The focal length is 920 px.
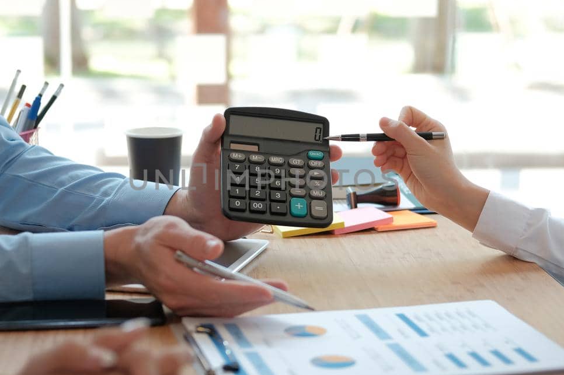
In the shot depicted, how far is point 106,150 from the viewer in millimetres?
2744

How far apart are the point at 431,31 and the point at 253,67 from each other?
553 mm

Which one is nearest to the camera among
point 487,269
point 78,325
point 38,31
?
point 78,325

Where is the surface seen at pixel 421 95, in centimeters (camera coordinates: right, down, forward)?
(43, -28, 283)

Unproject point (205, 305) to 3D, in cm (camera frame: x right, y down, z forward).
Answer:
(-9, 14, 107)

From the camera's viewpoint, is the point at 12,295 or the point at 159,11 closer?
the point at 12,295

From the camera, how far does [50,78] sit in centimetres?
262

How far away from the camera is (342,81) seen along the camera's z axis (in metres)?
2.78

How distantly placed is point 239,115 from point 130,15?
1.28 metres

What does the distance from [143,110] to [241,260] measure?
60.1 inches

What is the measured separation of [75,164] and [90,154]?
3.96 feet

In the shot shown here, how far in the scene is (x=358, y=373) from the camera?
0.92 metres

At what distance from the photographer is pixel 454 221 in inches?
56.6

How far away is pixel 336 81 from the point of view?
2772mm

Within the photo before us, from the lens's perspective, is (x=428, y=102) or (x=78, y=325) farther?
(x=428, y=102)

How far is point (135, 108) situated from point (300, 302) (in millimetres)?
1769

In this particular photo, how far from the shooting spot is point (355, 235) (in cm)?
147

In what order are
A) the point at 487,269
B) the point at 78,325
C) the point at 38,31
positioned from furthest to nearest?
the point at 38,31
the point at 487,269
the point at 78,325

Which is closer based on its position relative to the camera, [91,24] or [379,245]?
[379,245]

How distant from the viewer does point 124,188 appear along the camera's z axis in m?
1.48

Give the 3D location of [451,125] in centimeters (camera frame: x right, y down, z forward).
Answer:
(54, -20, 295)

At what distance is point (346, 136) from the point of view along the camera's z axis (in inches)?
55.5

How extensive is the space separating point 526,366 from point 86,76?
6.41 feet
